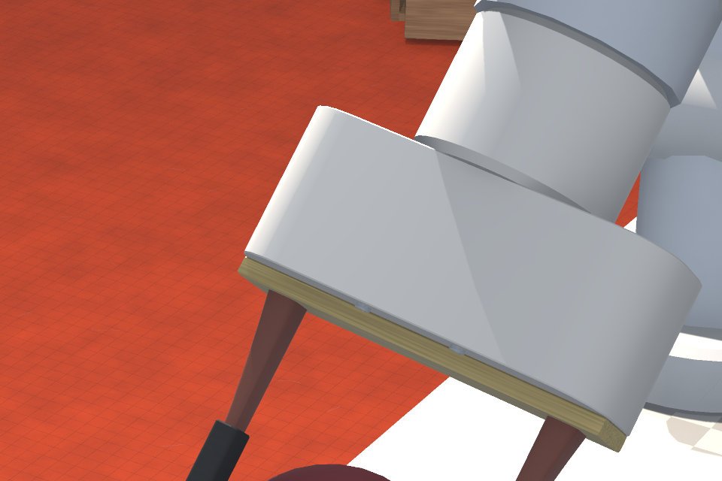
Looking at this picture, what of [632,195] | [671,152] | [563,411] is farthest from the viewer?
[632,195]

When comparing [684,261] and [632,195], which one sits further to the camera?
[632,195]

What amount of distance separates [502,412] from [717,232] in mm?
130

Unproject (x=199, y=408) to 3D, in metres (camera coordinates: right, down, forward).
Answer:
(-0.151, 0.157, 2.753)

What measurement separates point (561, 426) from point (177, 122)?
2.50 metres

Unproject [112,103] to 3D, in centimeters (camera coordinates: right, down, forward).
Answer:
(-28.6, -15.8, 339.5)

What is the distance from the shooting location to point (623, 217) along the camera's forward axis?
316.9 cm

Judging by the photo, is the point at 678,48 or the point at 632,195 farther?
the point at 632,195

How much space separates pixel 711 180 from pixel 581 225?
489mm

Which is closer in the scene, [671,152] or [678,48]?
[678,48]

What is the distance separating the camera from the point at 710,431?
1.36 metres

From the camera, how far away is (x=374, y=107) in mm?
3415

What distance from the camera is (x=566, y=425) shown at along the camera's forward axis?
87.5 cm

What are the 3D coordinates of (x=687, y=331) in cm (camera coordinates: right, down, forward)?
(15.2, 4.2, 137.6)

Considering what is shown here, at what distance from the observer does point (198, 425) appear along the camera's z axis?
2.73m

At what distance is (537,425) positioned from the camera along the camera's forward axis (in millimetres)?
1361

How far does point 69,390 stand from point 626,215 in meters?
0.71

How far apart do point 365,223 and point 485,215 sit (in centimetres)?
3.8

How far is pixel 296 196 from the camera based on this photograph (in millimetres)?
905

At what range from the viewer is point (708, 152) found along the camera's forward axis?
1339 mm

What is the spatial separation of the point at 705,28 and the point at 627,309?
0.322 ft

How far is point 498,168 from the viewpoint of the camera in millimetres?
880

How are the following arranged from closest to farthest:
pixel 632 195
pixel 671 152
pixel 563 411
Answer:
pixel 563 411 < pixel 671 152 < pixel 632 195
